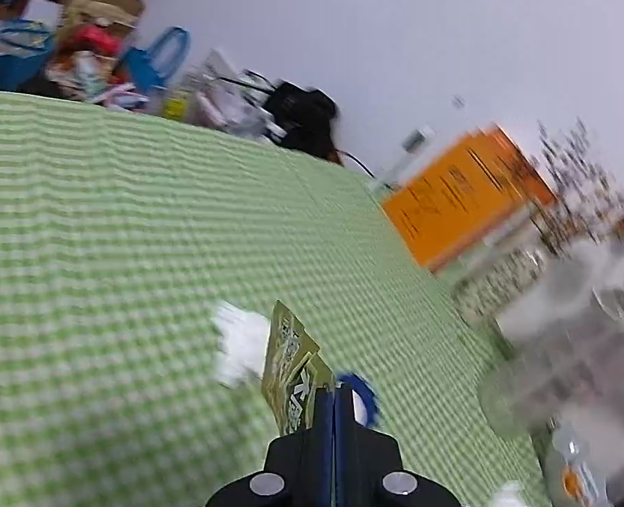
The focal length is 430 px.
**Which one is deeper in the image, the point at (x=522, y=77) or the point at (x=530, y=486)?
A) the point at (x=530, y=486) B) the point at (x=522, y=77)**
B

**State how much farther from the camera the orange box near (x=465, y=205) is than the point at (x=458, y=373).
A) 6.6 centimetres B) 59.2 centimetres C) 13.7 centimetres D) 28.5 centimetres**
C

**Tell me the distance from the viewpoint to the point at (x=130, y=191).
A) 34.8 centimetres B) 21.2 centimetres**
A

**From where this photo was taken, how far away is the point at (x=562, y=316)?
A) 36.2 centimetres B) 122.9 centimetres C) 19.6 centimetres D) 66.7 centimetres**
D

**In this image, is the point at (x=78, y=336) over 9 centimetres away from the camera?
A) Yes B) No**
A

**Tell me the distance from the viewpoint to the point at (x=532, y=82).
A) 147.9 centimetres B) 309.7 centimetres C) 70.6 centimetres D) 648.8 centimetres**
C

